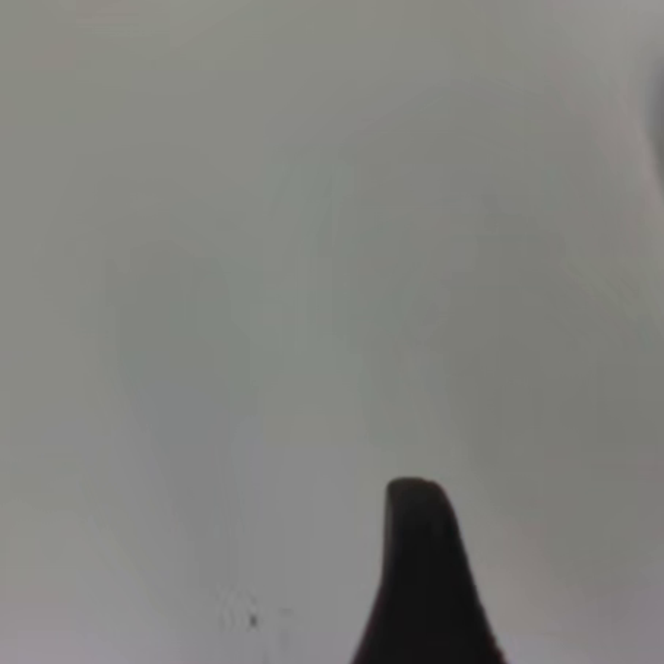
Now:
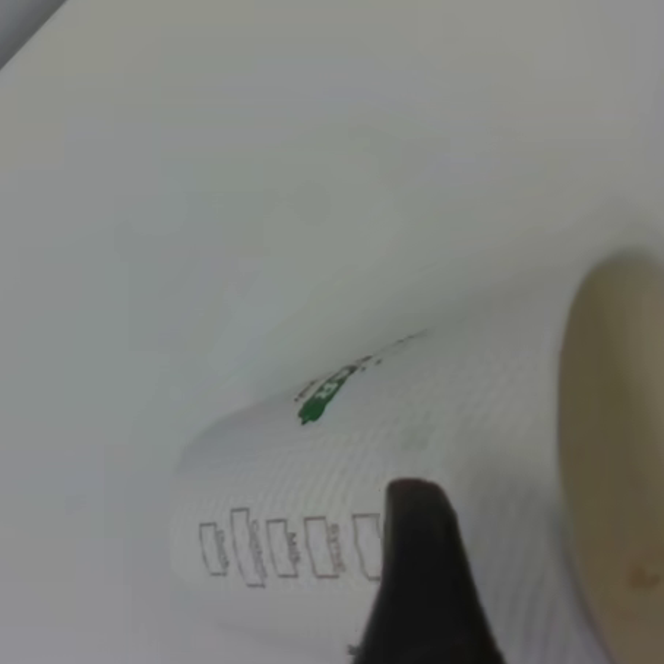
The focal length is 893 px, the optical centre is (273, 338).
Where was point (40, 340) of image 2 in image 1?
[348, 34]
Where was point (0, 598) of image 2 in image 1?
[283, 259]
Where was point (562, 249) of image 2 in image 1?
out of view
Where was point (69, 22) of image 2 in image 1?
out of view
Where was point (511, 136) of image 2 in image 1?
out of view
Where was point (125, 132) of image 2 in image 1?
out of view
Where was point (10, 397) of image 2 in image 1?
[306, 84]
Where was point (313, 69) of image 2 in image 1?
out of view
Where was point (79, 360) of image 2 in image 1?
[397, 53]
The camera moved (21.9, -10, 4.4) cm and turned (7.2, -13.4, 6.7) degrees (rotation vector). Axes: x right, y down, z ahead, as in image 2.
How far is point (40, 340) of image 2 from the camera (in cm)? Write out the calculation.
Same point in image 1: (348, 34)
Lens distortion: small
Without the rotation = (348, 34) rotated by (-7.2, 13.4, -6.7) degrees = (529, 126)
Disparity in x = 529 − 40 = 489 px
Pixels from centre = 529 − 273 = 256 px
Depth = (focal length × move right − pixels from centre × move ahead) ÷ disparity = (893 × 21.9 − 256 × 4.4) ÷ 489 = (19556.7 − 1126.4) ÷ 489 = 18430.3 ÷ 489 = 37.7 cm
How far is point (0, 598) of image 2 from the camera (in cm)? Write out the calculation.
Same point in image 1: (283, 259)
Lens distortion: small
Without the rotation = (283, 259) rotated by (-7.2, 13.4, -6.7) degrees = (493, 358)
Disparity in x = 493 − 0 = 493 px
Pixels from centre = 493 − 273 = 220 px
Depth = (focal length × move right − pixels from centre × move ahead) ÷ disparity = (893 × 21.9 − 220 × 4.4) ÷ 493 = (19556.7 − 968) ÷ 493 = 18588.7 ÷ 493 = 37.7 cm
